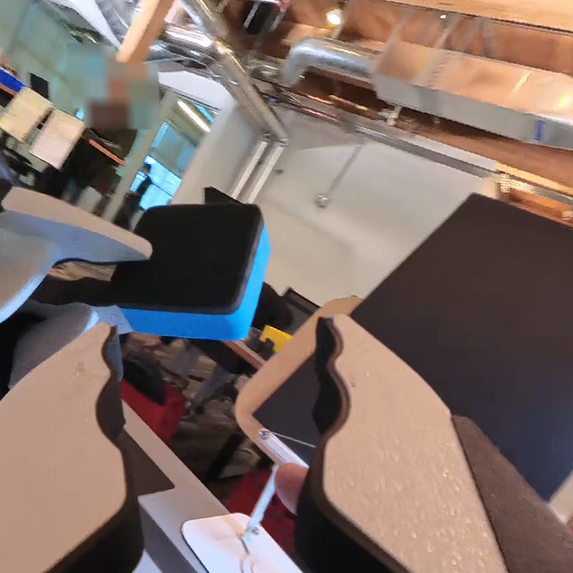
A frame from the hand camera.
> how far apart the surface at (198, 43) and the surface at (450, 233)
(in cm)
448.7 centimetres
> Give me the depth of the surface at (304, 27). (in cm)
539.8 centimetres
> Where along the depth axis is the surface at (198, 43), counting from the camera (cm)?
447.0 centimetres
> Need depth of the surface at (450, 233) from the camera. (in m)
0.663 metres
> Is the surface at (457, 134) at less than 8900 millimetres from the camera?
yes
